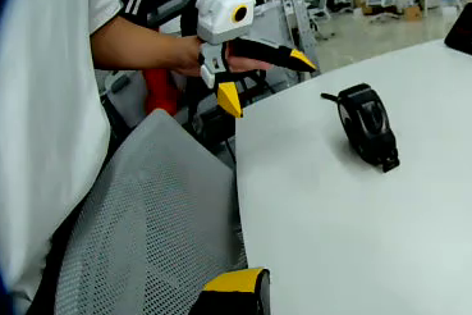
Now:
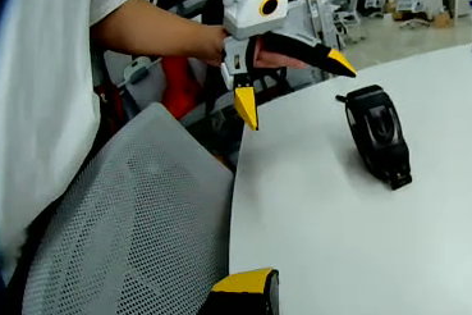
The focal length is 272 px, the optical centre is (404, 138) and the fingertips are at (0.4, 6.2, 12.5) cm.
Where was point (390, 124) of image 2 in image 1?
[380, 117]
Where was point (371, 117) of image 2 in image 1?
[364, 111]
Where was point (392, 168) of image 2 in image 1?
[383, 154]
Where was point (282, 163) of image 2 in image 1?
[278, 157]
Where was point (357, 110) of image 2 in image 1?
[350, 106]
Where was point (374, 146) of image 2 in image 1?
[367, 136]
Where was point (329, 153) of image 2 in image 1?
[321, 144]
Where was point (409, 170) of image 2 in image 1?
[397, 155]
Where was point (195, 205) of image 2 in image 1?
[203, 202]
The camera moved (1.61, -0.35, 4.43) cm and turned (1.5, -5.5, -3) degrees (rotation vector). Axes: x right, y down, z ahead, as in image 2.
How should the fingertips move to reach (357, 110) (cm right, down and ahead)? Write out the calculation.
Match in image 1: (350, 106)
Lens distortion: small
Without the rotation = (350, 106) rotated by (-1.5, 5.5, 3) degrees = (378, 112)
Parallax in x = 378 - 357 = 21 px
Pixels from centre = 378 - 404 = -26 px
Depth = (focal length * move right - pixels from centre * move ahead) / parallax = (272 * 1.61 - (-26) * 4.43) / 21 = (437.92 - (-115.18)) / 21 = 553.1 / 21 = 26.3 cm
Right of the camera = (x - centre x) * depth / focal length = (357 - 404) * 26.3 / 272 = -4.5 cm
Down from the camera = (y - centre y) * depth / focal length = (110 - 138) * 26.3 / 272 = -2.7 cm
Offset = (right, down, depth) - fingertips = (-4.5, -2.7, 26.3) - (0.4, 6.2, 12.5) = (-4.9, -8.9, 13.8) cm
Between the fingers? no
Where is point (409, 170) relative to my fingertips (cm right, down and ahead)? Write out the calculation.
Match in image 1: (397, 155)
Lens distortion: small
Without the rotation = (397, 155) rotated by (-1.5, 5.5, 3) degrees = (422, 162)
Parallax in x = 422 - 409 = 13 px
Pixels from centre = 422 - 404 = 18 px
Depth = (focal length * move right - pixels from centre * move ahead) / parallax = (272 * 1.61 - 18 * 4.43) / 13 = (437.92 - 79.74) / 13 = 358.18 / 13 = 27.6 cm
Right of the camera = (x - centre x) * depth / focal length = (409 - 404) * 27.6 / 272 = 0.5 cm
Down from the camera = (y - centre y) * depth / focal length = (170 - 138) * 27.6 / 272 = 3.2 cm
Offset = (right, down, depth) - fingertips = (0.5, 3.2, 27.6) - (0.4, 6.2, 12.5) = (0.1, -3.0, 15.1) cm
Between the fingers? no
